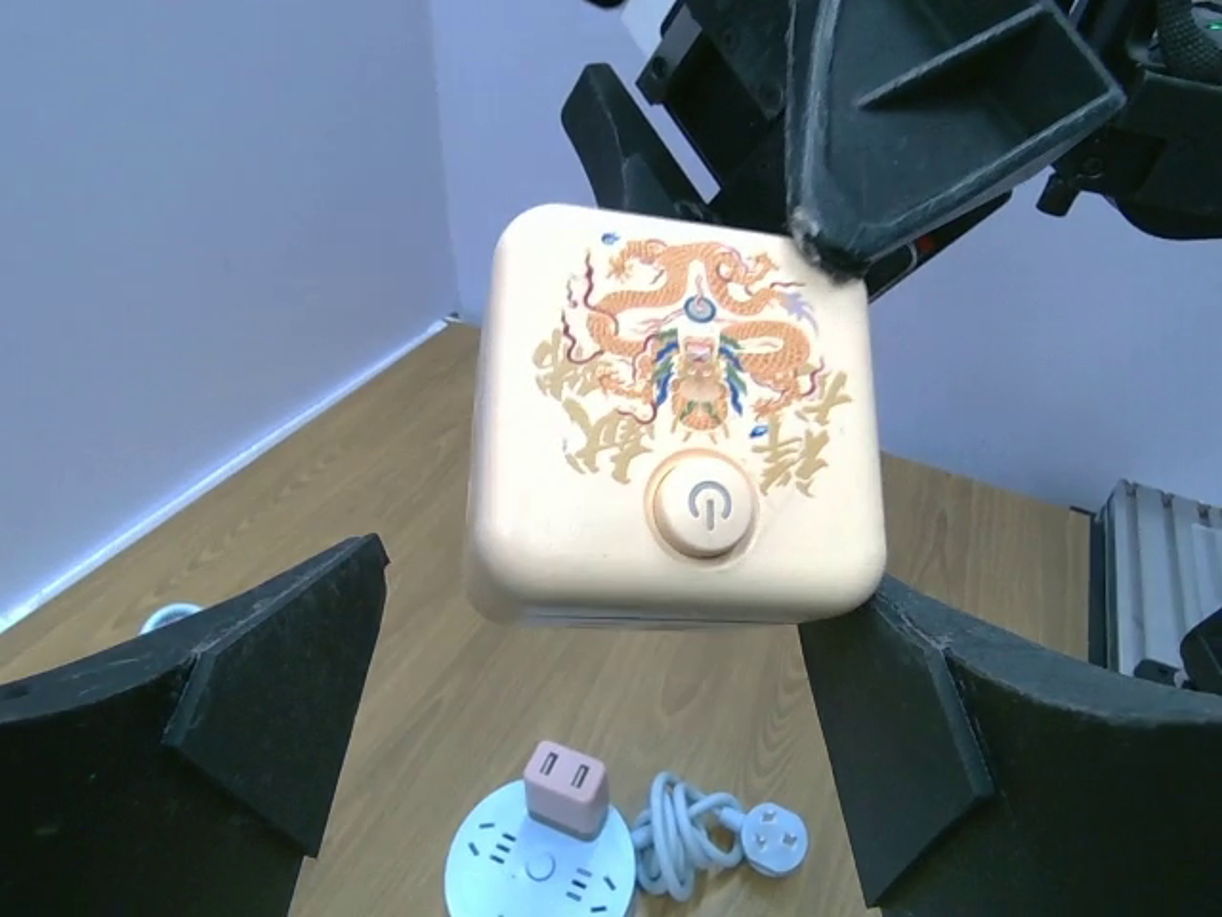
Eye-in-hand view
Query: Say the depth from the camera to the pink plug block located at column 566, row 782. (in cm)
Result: 38.0 cm
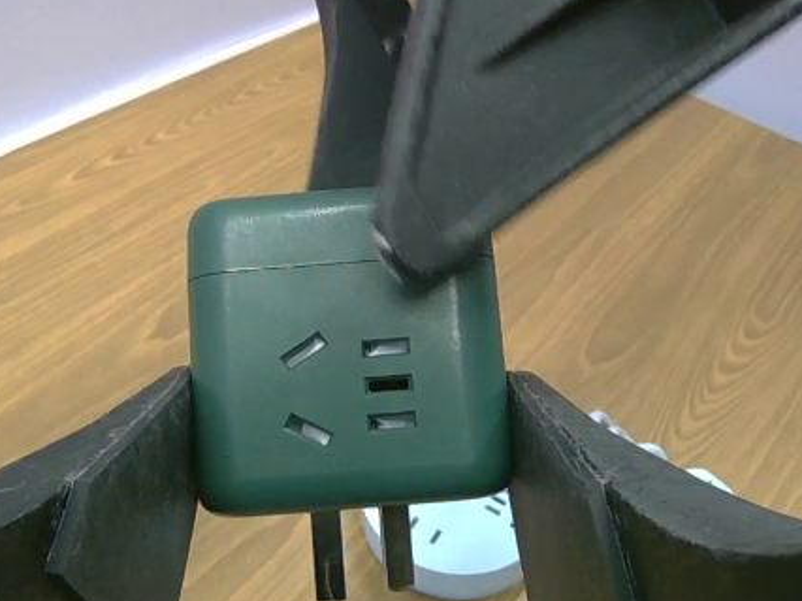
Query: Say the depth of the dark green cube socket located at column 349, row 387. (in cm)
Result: 12.4 cm
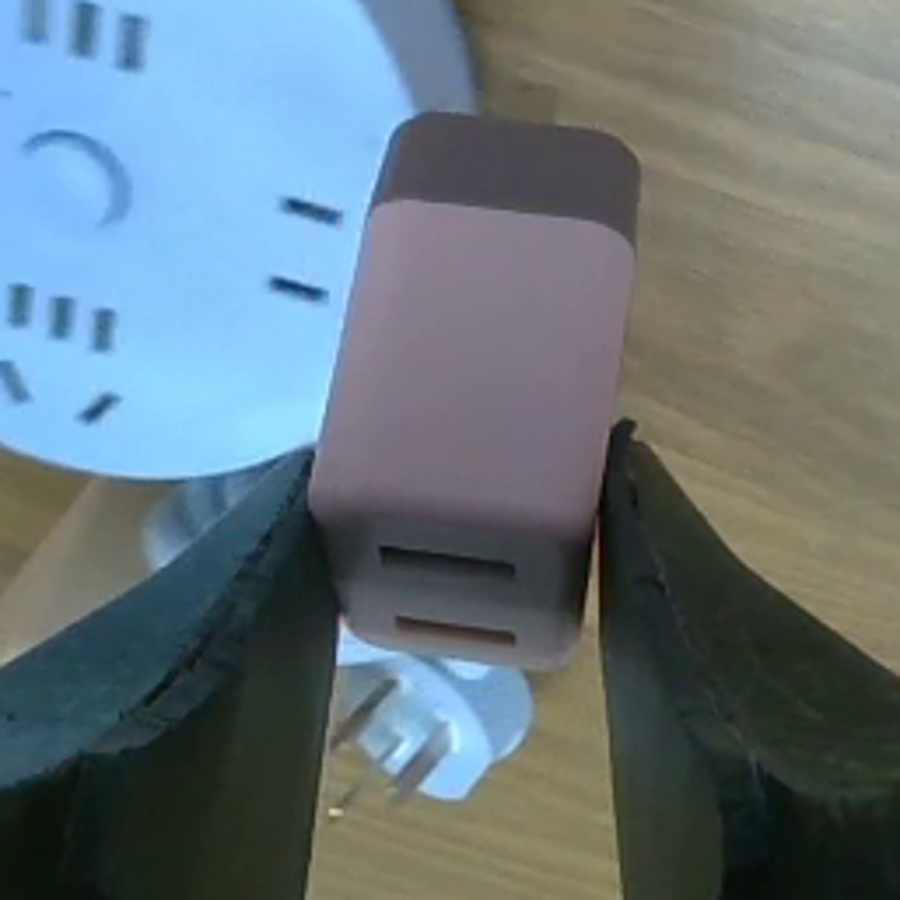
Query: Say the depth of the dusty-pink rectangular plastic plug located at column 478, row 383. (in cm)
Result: 12.5 cm
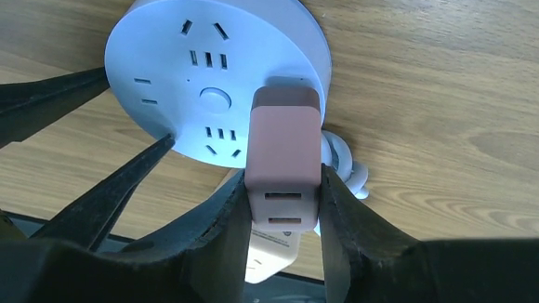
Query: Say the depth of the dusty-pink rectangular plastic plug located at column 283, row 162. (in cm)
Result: 12.3 cm
